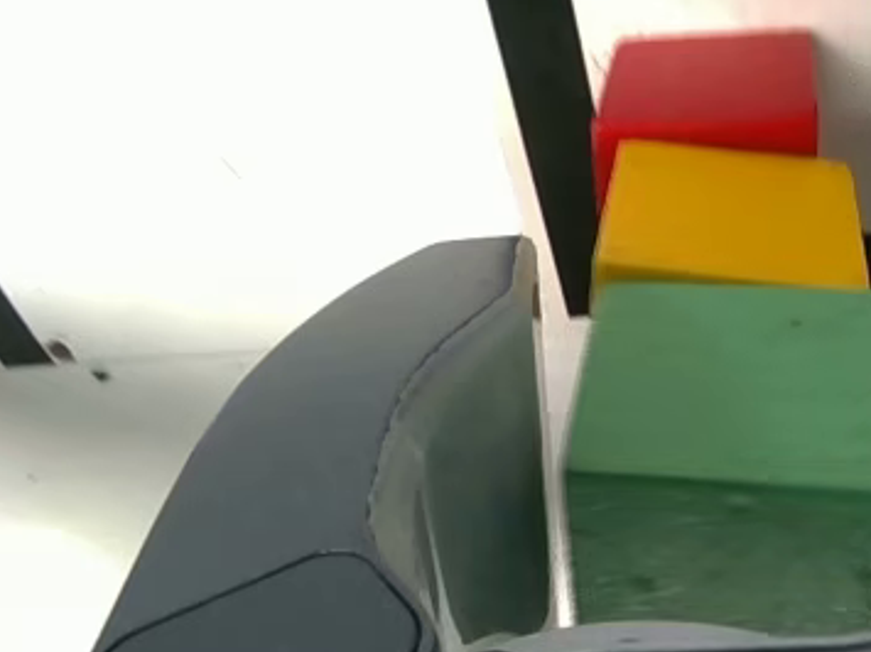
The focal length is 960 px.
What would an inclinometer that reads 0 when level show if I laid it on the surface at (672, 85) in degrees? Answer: 89°
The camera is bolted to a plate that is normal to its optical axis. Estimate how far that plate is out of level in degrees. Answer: 42°
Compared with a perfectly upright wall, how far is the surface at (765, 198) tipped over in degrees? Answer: 0°
